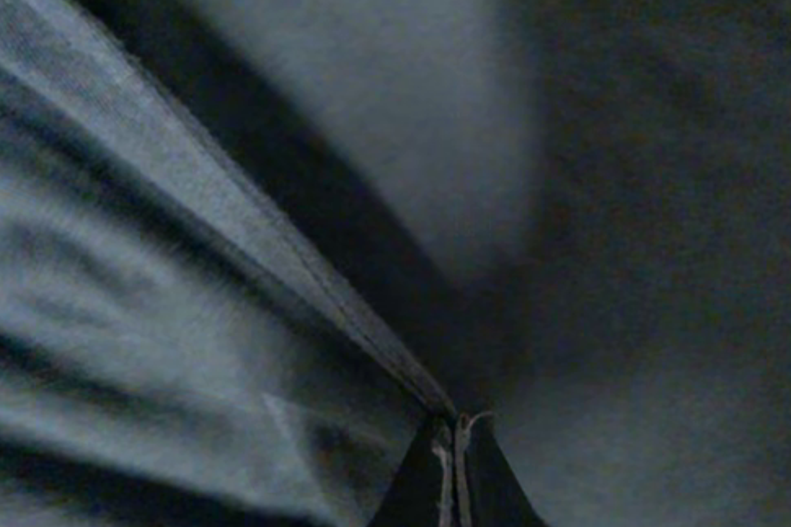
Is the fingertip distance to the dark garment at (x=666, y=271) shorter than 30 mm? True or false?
False
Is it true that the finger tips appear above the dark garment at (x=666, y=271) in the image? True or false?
False
